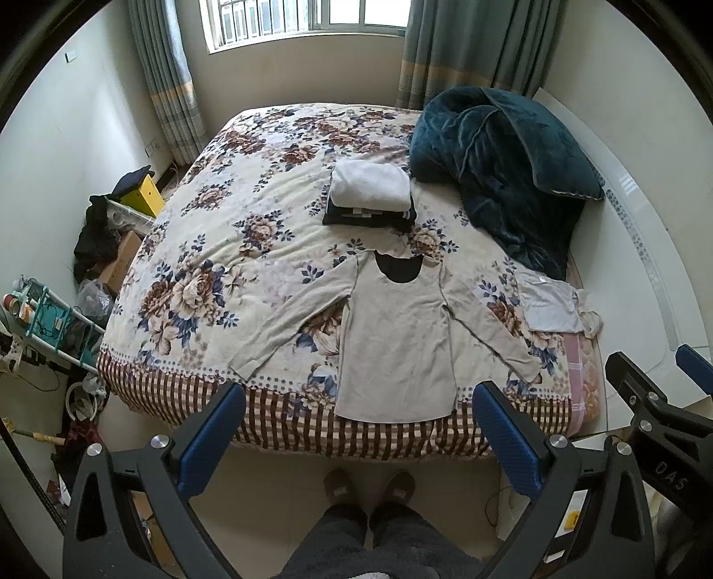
[request] Who is nearer to the camera, point (346, 94) or point (479, 292)? Tell me briefly.
[reply] Point (479, 292) is closer.
[request] Would point (433, 88) be more than 230 cm from the camera in this shot?
[reply] Nope.
[request] Compute the depth of point (229, 185) in camera coordinates. Measure in centimeters. Tell me briefly.
[reply] Estimated at 92.8 cm.
[request] Please report the distance between the lens and point (301, 94). Measure in centimeters. Tell me briefly.
[reply] About 136.9 cm.
[request] how far away is point (260, 441) from the camera in this shot
Measure in centimeters. Tell me briefly.
[reply] Its depth is about 59.1 cm.
[request] Estimate how far from the lens point (508, 200) is. Measure in centimeters. Tell me briefly.
[reply] It's roughly 81.1 cm from the lens.
[request] Determine the distance from point (433, 88) to point (479, 292). Measure in centimeters. Tell me briefly.
[reply] Looks like 128.9 cm.
